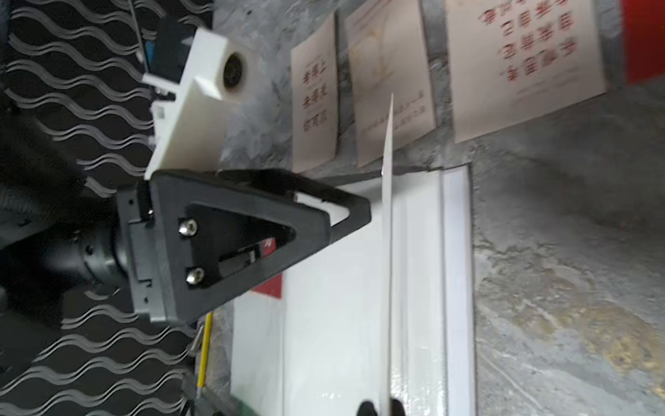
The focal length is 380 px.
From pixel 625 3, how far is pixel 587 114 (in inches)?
2.05

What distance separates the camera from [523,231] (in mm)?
208

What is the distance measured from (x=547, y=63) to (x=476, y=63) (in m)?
0.05

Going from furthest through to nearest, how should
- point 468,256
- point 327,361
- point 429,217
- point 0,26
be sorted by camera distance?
point 0,26, point 327,361, point 429,217, point 468,256

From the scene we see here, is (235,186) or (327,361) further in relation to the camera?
(327,361)

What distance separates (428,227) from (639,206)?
128 millimetres

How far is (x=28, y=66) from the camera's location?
673mm

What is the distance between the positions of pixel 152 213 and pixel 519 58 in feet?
0.72

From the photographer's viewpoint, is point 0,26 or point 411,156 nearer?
point 411,156

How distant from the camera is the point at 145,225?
19.5 centimetres

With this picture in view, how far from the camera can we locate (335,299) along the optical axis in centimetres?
33.3

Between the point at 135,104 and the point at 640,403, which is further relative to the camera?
the point at 135,104

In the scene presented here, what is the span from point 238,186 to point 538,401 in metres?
0.19

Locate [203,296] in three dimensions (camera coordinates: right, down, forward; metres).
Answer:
(-0.057, 0.038, 0.182)

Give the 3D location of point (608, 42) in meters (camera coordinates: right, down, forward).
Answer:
(0.141, -0.079, 0.175)

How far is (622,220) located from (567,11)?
112mm

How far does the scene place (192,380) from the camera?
2.365ft

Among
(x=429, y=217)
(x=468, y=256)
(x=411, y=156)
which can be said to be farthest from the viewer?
(x=411, y=156)

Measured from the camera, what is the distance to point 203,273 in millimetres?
187

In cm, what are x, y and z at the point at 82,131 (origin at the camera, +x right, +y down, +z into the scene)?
(-41.9, -12.2, 70.6)

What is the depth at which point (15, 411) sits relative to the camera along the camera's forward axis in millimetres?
638

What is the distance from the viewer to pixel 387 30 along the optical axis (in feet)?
1.07

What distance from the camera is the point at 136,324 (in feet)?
2.39
